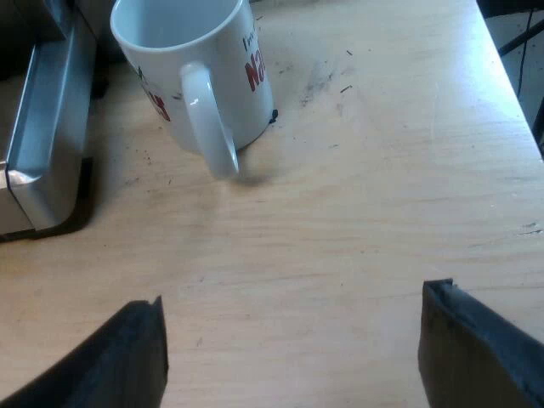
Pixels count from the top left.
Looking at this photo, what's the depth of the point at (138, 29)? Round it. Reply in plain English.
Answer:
The point at (138, 29) sits 13 in from the camera.
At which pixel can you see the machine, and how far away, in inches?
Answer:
(42, 135), 13 in
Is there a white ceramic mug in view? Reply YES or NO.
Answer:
YES
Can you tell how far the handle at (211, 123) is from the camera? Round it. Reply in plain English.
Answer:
The distance between the lens and the handle at (211, 123) is 11 in.
